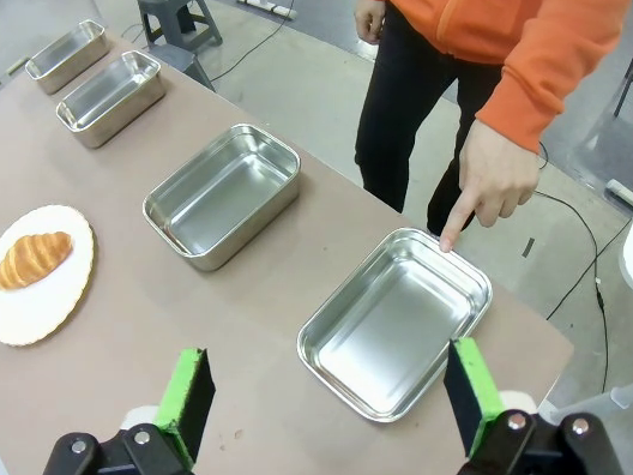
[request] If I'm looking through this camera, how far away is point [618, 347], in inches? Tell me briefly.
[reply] From where the picture was taken, point [618, 347] is about 47.1 inches away.
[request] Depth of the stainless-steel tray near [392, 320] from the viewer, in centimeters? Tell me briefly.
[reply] The z-distance from the camera to the stainless-steel tray near [392, 320] is 45.7 centimeters.
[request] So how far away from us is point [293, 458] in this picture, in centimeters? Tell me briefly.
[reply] From where the picture was taken, point [293, 458] is about 39.5 centimeters away.
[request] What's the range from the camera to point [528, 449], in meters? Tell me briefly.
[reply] Point [528, 449] has a depth from the camera of 0.091 meters.
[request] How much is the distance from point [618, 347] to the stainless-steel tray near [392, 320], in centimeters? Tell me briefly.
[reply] The vector from point [618, 347] to the stainless-steel tray near [392, 320] has a length of 124.1 centimeters.
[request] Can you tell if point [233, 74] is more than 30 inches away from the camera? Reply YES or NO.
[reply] YES
